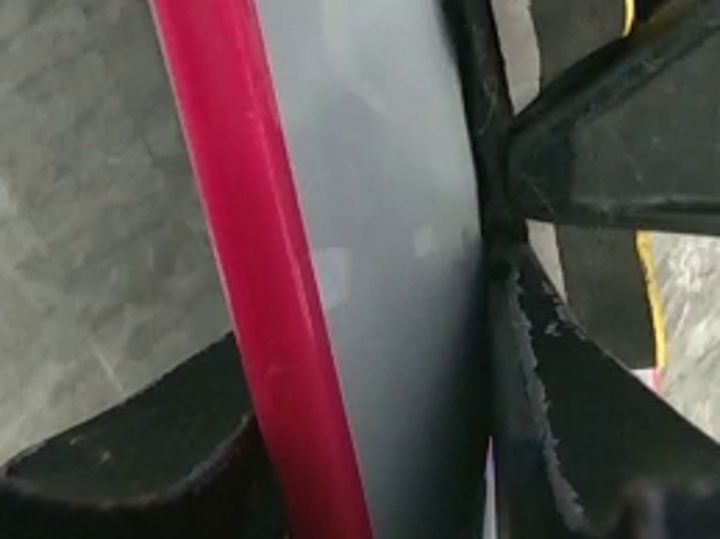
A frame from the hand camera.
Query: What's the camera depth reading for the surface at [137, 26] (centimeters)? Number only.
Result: 28.7
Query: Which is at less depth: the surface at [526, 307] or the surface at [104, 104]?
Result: surface at [526, 307]
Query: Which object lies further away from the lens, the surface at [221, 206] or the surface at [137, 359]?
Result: surface at [137, 359]
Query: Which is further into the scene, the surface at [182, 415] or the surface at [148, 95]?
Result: surface at [148, 95]
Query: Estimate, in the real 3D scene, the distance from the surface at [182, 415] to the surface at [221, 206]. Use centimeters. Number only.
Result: 1.7
